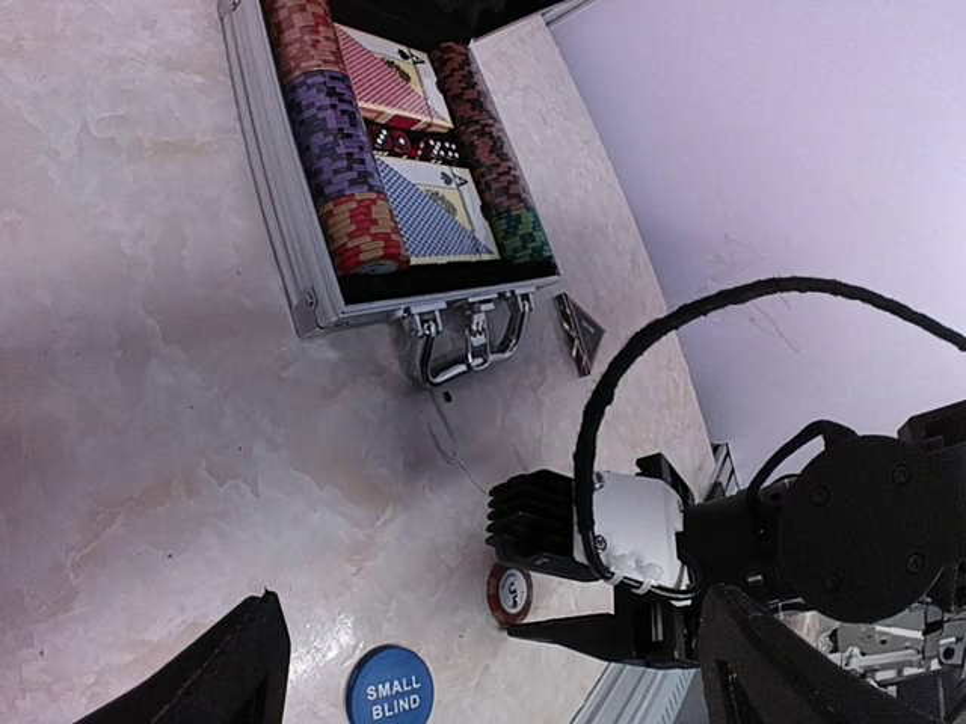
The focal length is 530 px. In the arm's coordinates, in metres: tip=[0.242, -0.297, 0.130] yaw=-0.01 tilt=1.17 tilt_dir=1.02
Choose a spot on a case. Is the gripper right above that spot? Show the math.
Case: at (326, 300)
Where the gripper would land: (228, 604)
Gap right in the picture ~ 0.012 m
Gap up in the picture ~ 0.120 m
Picture right, in the arm's axes = (cos(yaw), sin(yaw)) = (cos(-0.01), sin(-0.01)) = (1.000, -0.010)
Picture up, in the arm's axes = (-sin(yaw), cos(yaw)) = (0.010, 1.000)
Move = gap right * picture right + gap up * picture up = 0.012 * (1.000, -0.010) + 0.120 * (0.010, 1.000) = (0.013, 0.120) m
New position = tip + move = (0.242, -0.297) + (0.013, 0.120) = (0.255, -0.177) m
Length of the move = sqrt(0.013**2 + 0.120**2) = 0.121 m
Lined up (within 0.02 m)? 0.121 >= 0.02, so no
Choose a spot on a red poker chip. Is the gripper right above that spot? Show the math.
Red poker chip: at (507, 584)
Where the gripper would land: (228, 604)
Gap right in the picture ~ 0.162 m
Gap up in the picture ~ 0.018 m
Picture right, in the arm's axes = (cos(yaw), sin(yaw)) = (cos(-0.01), sin(-0.01)) = (1.000, -0.010)
Picture up, in the arm's axes = (-sin(yaw), cos(yaw)) = (0.010, 1.000)
Move = gap right * picture right + gap up * picture up = 0.162 * (1.000, -0.010) + 0.018 * (0.010, 1.000) = (0.162, 0.016) m
New position = tip + move = (0.242, -0.297) + (0.162, 0.016) = (0.404, -0.281) m
Length of the move = sqrt(0.162**2 + 0.016**2) = 0.163 m
Lined up (within 0.02 m)? 0.163 >= 0.02, so no
